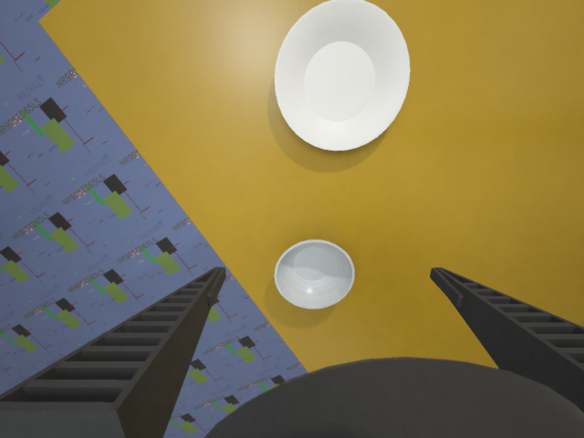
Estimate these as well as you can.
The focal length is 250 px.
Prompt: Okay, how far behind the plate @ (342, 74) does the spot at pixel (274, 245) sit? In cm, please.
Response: ~8.0 centimeters.

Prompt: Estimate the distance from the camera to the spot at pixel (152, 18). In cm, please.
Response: ~26.9 centimeters.

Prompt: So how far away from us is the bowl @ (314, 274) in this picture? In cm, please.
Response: ~37.4 centimeters.

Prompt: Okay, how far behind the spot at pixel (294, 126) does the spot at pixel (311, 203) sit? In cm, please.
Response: ~5.2 centimeters.

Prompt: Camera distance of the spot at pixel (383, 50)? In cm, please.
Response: ~26.9 centimeters.

